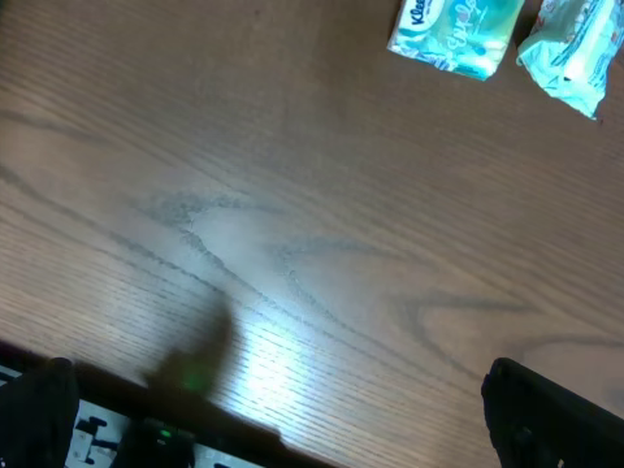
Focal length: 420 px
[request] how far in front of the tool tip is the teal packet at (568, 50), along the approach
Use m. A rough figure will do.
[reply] 0.21 metres
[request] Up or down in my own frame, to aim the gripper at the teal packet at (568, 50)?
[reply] Up
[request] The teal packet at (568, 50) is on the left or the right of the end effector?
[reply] Right
